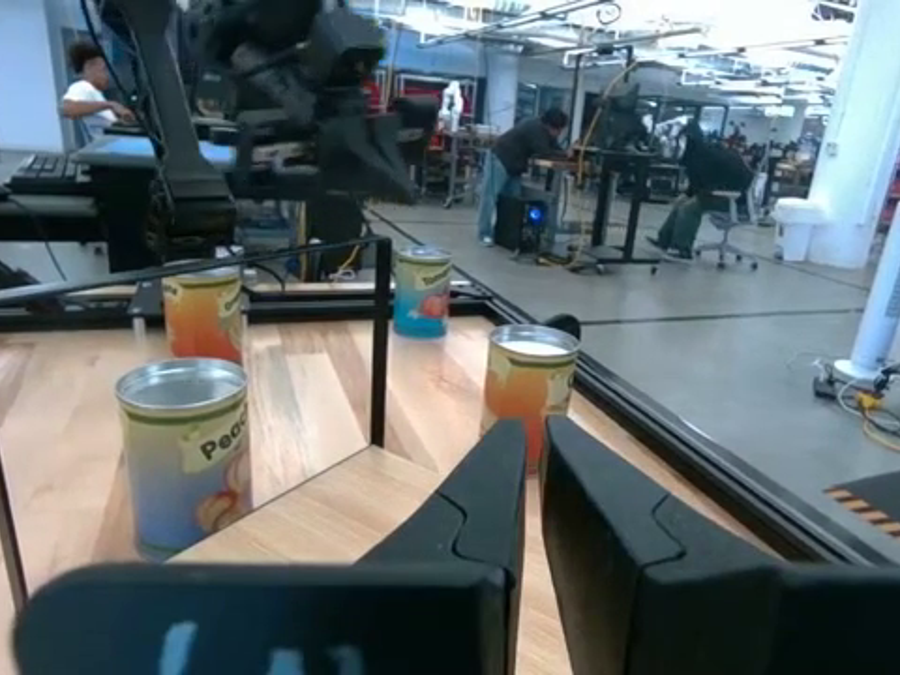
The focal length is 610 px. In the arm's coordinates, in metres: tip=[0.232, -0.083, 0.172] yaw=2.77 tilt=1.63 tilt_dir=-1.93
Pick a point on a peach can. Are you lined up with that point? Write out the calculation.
Peach can: at (182, 450)
Going straight down, the gripper lands: below the image
Gap right in the image ≈ -0.157 m
Gap up in the image ≈ 0.182 m
Image right, in the arm's axes = (cos(yaw), sin(yaw)) = (cos(2.77), sin(2.77)) = (-0.932, 0.363)
Image up, in the arm's axes = (-sin(yaw), cos(yaw)) = (-0.363, -0.932)
Move = gap right × image right + gap up × image up = -0.157 × (-0.932, 0.363) + 0.182 × (-0.363, -0.932) = (0.080, -0.227) m
Target = tip + move = (0.232, -0.083) + (0.080, -0.227) = (0.312, -0.310) m
Distance to move = √(0.080² + (-0.227)²) = 0.241 m
Lined up (within 0.02 m)? 0.241 ≥ 0.02, so no
